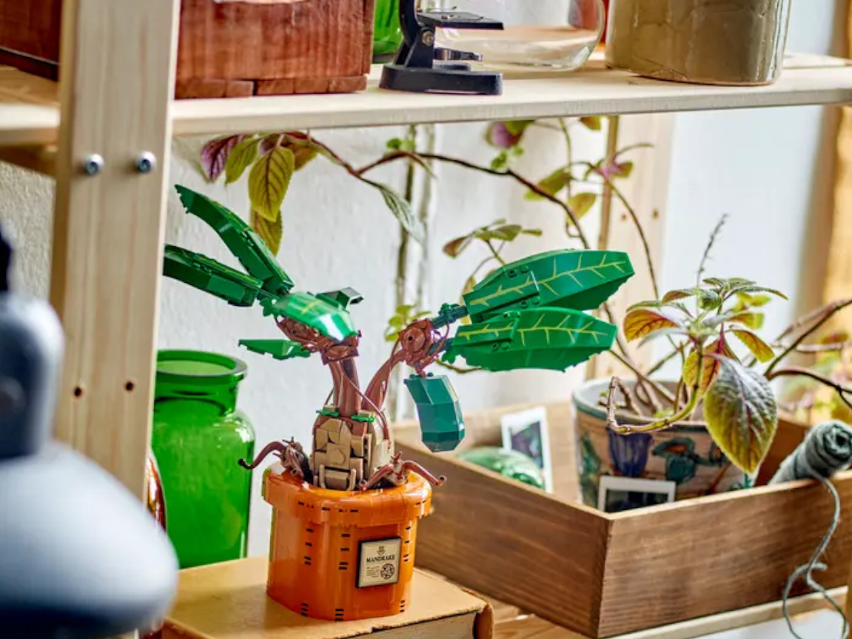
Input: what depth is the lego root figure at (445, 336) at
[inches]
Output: 50.8 in
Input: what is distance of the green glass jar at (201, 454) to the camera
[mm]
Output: 1330 mm
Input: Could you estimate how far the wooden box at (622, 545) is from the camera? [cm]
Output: 135.9 cm
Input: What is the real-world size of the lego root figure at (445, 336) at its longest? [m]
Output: 0.231 m
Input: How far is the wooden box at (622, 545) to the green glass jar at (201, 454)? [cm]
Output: 23.4 cm
